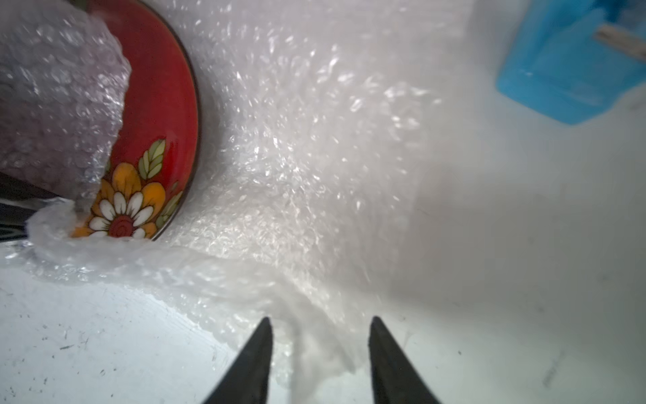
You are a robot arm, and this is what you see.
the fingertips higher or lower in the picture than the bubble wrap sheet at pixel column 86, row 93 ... lower
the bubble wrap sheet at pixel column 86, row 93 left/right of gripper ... left
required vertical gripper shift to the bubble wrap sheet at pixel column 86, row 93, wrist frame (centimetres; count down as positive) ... -8.0
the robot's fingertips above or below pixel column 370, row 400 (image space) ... above
